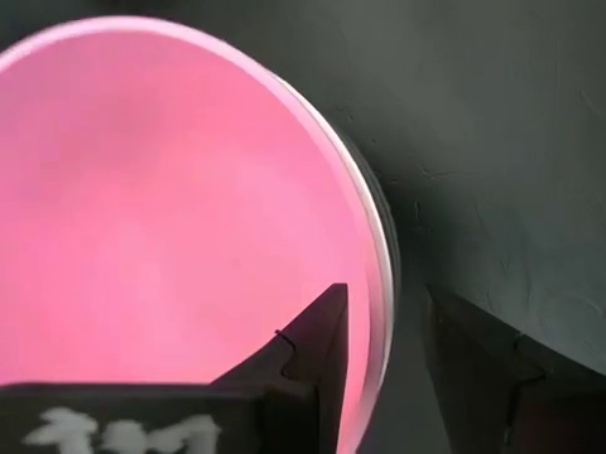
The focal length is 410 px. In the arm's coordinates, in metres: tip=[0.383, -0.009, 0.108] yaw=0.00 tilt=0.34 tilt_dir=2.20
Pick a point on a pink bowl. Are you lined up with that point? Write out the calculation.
Pink bowl: at (155, 218)
Where the gripper would land: (408, 244)
Error right in the image: about -0.107 m
Error up in the image: about 0.016 m
Image right, in the arm's axes = (cos(yaw), sin(yaw)) = (cos(0.00), sin(0.00)) = (1.000, 0.000)
Image up, in the arm's axes = (-sin(yaw), cos(yaw)) = (0.000, 1.000)
Move = error right * image right + error up * image up = -0.107 * (1.000, 0.000) + 0.016 * (0.000, 1.000) = (-0.107, 0.016) m
Target = tip + move = (0.383, -0.009) + (-0.107, 0.016) = (0.276, 0.007) m
Length of the move = sqrt((-0.107)^2 + 0.016^2) = 0.108 m
Lined up (within 0.02 m)? 0.108 >= 0.02, so no
